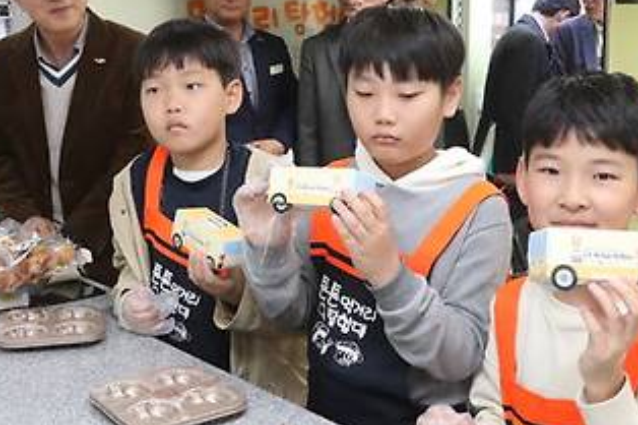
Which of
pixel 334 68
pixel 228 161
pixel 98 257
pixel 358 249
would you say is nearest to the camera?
pixel 358 249

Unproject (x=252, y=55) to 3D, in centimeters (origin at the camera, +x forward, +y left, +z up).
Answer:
(377, 28, 66)

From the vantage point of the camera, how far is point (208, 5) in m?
3.74

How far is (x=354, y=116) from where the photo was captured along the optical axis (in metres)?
1.67

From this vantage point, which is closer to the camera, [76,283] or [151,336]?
[151,336]

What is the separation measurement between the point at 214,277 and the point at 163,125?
1.20 feet

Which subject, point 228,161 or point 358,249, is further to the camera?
point 228,161

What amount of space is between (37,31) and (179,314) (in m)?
1.21

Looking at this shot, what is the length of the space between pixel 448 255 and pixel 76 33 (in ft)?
5.13

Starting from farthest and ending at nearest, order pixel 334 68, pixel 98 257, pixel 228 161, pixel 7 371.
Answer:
pixel 334 68, pixel 98 257, pixel 228 161, pixel 7 371

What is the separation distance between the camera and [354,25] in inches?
66.4

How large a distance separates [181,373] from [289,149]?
2180mm

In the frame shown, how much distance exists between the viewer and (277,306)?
5.70 ft

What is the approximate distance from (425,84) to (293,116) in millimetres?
2361

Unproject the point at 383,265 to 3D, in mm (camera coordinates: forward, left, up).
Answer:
(1436, -100, -82)

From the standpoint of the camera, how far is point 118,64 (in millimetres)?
2671

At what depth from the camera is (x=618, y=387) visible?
1.17 metres

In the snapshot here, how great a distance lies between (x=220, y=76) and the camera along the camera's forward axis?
1949mm

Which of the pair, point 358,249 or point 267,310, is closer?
point 358,249

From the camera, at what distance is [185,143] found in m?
1.93

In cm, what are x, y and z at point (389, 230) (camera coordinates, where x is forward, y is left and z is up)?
(142, -11, -3)

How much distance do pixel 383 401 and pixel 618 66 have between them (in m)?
3.16

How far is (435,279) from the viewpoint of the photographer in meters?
1.61
